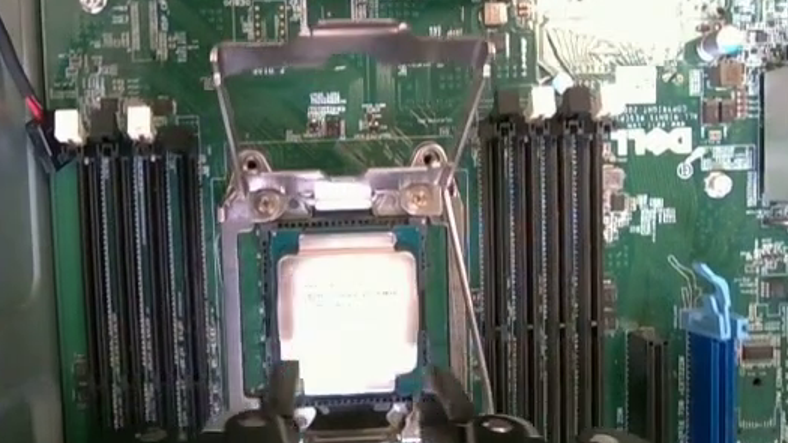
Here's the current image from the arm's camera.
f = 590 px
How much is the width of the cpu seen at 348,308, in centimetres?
About 4.4 cm
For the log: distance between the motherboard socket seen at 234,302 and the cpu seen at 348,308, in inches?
About 1.4 in
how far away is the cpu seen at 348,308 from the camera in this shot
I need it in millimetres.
About 181 mm
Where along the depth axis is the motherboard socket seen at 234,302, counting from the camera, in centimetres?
About 18.7 cm
